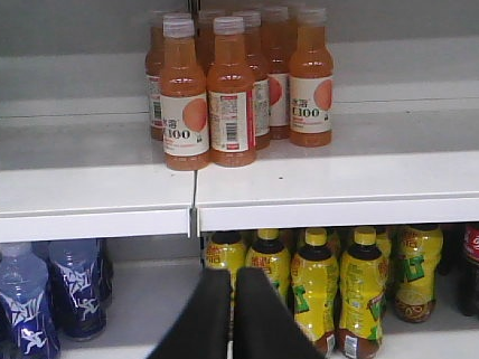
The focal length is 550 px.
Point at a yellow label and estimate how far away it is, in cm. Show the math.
Position in the image: (315, 277)
Edges: (294, 297), (334, 297)
Size in pixels = 334 − 294 = 40 px
Physical size ≈ 5.6 cm
Distance = focal length × physical size / size in pixels = 550 × 5.6 / 40 = 77.0 cm
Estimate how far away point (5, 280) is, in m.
0.770
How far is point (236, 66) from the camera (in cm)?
72.5
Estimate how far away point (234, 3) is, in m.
0.922
